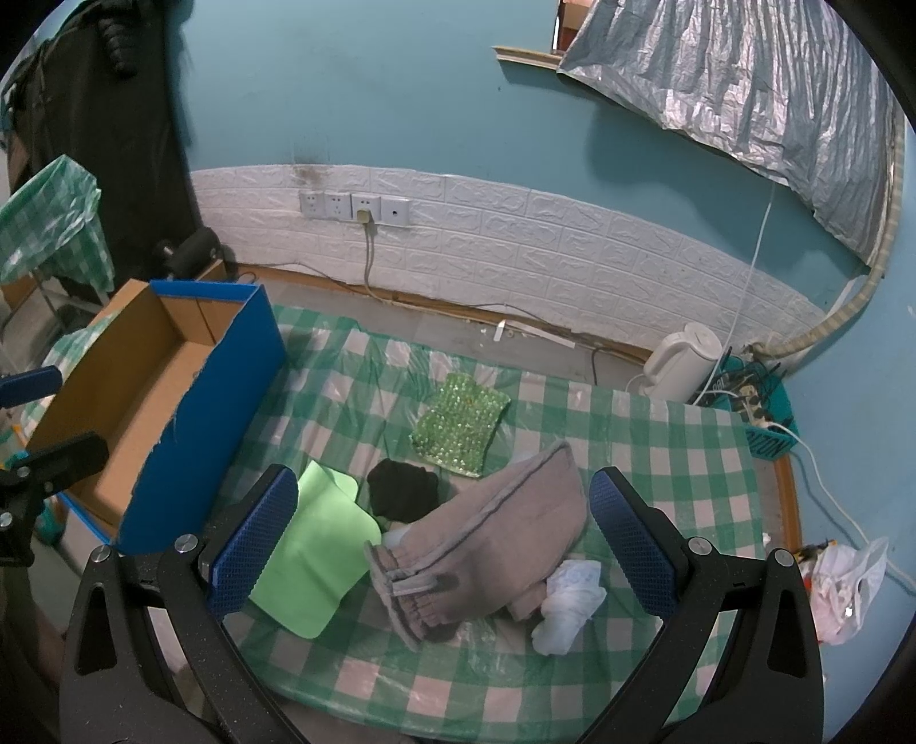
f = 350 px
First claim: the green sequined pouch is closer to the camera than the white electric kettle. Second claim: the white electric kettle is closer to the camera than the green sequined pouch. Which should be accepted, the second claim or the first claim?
the first claim
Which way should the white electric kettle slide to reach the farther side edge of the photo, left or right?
left
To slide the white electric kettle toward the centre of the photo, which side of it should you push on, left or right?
right
